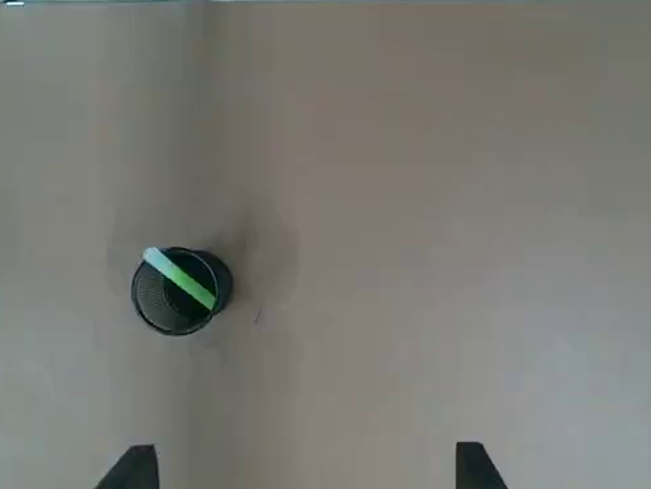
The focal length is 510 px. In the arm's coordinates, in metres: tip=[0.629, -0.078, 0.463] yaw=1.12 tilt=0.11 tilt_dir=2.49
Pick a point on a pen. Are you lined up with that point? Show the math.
Pen: at (181, 279)
Spot straight below the gripper: (324, 311)
Error right in the picture ≈ -0.149 m
Error up in the picture ≈ 0.041 m
Picture right, in the arm's axes = (cos(yaw), sin(yaw)) = (cos(1.12), sin(1.12)) = (0.436, 0.900)
Picture up, in the arm's axes = (-sin(yaw), cos(yaw)) = (-0.900, 0.436)
Move = error right × picture right + error up × picture up = -0.149 × (0.436, 0.900) + 0.041 × (-0.900, 0.436) = (-0.102, -0.116) m
New position = tip + move = (0.629, -0.078) + (-0.102, -0.116) = (0.527, -0.194) m
Length of the move = √((-0.102)² + (-0.116)²) = 0.154 m
Lined up (within 0.02 m)? 0.154 ≥ 0.02, so no
